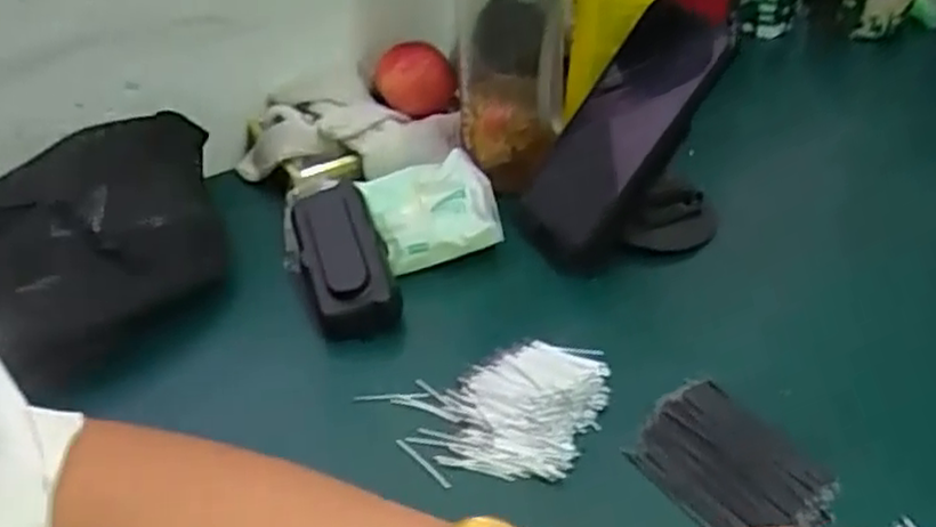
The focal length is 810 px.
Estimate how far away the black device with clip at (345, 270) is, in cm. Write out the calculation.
Opposite edges: (318, 191), (367, 336)
Actual span ≈ 9.5 cm
Span in pixels = √((367 − 318)² + (336 − 191)²) = 153 px
Distance from the camera = focal length × actual span ÷ span in pixels = 810 × 9.5 ÷ 153 = 50.3 cm
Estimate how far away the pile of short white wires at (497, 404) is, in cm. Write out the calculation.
Opposite edges: (395, 441), (609, 372)
Actual span ≈ 11.8 cm
Span in pixels = √((609 − 395)² + (441 − 372)²) = 225 px
Distance from the camera = focal length × actual span ÷ span in pixels = 810 × 11.8 ÷ 225 = 42.5 cm
